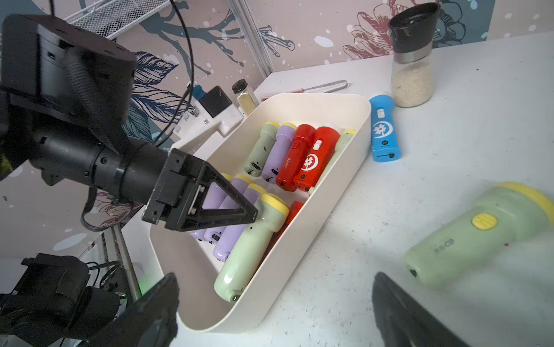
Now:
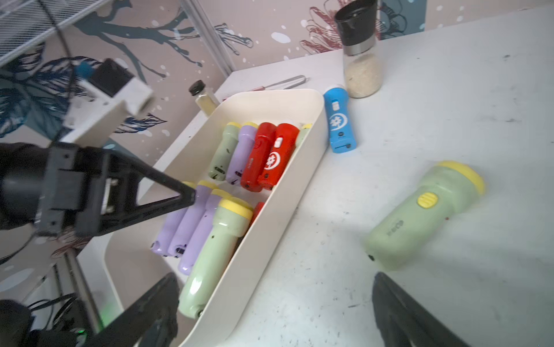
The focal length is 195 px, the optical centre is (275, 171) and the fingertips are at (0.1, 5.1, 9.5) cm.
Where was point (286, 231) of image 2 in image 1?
[320, 233]
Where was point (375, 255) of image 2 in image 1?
[418, 271]
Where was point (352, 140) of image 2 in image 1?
[396, 150]
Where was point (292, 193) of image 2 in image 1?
[330, 197]
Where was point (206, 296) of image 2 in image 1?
[242, 283]
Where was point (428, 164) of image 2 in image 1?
[484, 183]
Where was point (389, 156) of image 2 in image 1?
[438, 171]
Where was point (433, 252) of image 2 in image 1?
[485, 278]
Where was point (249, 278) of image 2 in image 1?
[281, 273]
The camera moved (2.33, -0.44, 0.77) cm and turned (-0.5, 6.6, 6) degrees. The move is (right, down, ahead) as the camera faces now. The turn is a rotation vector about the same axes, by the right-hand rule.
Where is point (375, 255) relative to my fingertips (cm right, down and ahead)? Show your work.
Match in image 1: (418, 271)
Lens distortion: small
With the camera's turn undone = (418, 271) rotated by (0.5, -6.6, -6) degrees = (394, 248)
Parallax in x = 394 - 375 = 19 px
Pixels from centre = 394 - 275 = 119 px
Depth = (focal length × move right - pixels from centre × move ahead) / parallax = (195 × 2.33 - 119 × 0.77) / 19 = (454.35 - 91.63) / 19 = 362.72 / 19 = 19.1 cm
Right of the camera ≈ 9.8 cm
Down from the camera ≈ 7.6 cm
Offset = (right, down, depth) - fingertips = (9.8, 7.6, 19.1) - (0.1, 5.1, 9.5) = (9.7, 2.5, 9.6) cm
Would closing now pinch that exact spot? no
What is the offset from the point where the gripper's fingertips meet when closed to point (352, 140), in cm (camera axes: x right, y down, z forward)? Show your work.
Match in image 1: (396, 150)
Lens distortion: small, but non-square pixels can throw off triangulation
Depth by eye ≈ 29.1 cm
Right of the camera ≈ 11.5 cm
Down from the camera ≈ -4.3 cm
Offset = (right, down, depth) - fingertips = (11.5, -4.3, 29.1) - (0.1, 5.1, 9.5) = (11.4, -9.4, 19.6) cm
Would closing now pinch that exact spot? no
